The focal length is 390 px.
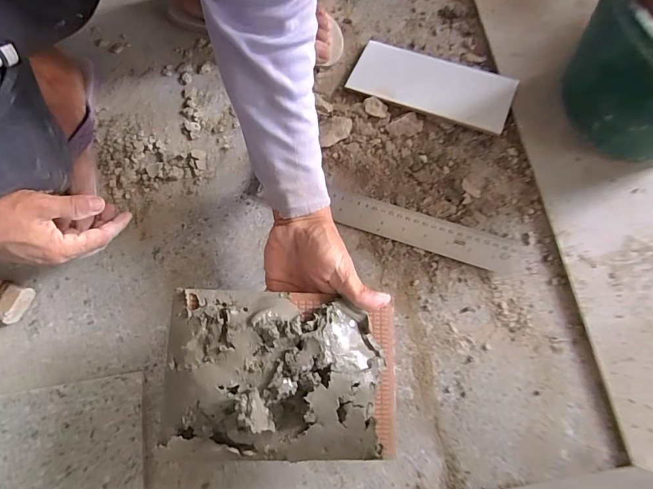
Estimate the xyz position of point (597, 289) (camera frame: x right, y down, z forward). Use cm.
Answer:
(28.6, 4.6, 43.6)

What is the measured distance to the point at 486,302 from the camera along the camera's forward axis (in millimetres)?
443

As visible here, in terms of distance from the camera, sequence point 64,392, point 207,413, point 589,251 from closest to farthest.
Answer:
point 207,413
point 64,392
point 589,251

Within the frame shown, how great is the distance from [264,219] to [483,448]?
33.0 cm

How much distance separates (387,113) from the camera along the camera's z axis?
0.490 meters

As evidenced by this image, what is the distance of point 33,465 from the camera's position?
0.383m

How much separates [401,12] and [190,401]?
54.4cm

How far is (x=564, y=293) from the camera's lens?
0.440 meters

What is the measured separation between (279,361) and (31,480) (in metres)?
0.287

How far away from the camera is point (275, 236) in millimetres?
370

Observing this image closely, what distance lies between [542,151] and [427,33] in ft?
0.714

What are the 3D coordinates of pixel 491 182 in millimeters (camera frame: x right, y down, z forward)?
(196, -75, 477)

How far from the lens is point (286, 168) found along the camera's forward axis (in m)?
0.354

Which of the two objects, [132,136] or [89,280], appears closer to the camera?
[89,280]

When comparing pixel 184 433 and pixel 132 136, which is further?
pixel 132 136

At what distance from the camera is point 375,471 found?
400 millimetres

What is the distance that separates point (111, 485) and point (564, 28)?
727 millimetres

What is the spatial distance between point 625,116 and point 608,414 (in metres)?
0.294

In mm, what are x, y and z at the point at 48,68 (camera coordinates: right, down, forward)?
(-313, -198, 417)

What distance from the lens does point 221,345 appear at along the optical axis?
32.2cm

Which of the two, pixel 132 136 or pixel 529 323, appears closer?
pixel 529 323

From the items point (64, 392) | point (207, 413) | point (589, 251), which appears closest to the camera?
point (207, 413)

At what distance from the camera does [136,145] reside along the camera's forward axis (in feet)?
1.587
